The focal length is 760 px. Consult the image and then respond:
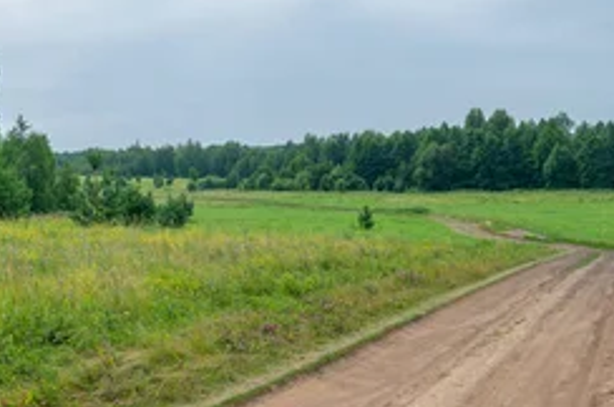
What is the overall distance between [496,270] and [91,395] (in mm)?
22890

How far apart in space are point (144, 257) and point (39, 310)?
709 centimetres

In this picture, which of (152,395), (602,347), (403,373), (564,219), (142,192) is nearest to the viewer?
(152,395)

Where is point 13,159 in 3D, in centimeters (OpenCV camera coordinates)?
(-2606, -389, 6410)

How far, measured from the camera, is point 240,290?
16451 millimetres

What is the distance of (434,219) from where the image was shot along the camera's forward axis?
70.7 meters

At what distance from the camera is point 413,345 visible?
1451cm

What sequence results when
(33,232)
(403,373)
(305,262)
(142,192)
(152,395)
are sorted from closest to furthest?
1. (152,395)
2. (403,373)
3. (305,262)
4. (33,232)
5. (142,192)

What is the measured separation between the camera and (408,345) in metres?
14.5

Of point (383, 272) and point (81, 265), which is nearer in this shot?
point (81, 265)

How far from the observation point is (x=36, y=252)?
17.9 meters

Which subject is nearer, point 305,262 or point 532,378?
point 532,378

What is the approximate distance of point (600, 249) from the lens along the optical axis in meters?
45.7

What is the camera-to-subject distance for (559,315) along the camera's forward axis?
63.3ft

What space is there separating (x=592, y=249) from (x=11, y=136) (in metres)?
54.6

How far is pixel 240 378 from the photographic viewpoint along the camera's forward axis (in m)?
10.9

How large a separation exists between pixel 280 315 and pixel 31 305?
17.1 ft

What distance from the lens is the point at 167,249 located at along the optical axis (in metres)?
20.6

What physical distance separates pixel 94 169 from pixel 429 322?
33.9 meters

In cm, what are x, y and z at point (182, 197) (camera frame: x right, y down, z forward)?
(-768, -36, 4542)

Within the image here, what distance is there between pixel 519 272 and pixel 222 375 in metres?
21.0

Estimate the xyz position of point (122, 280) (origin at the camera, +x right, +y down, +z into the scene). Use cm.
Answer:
(-370, 154, 1467)
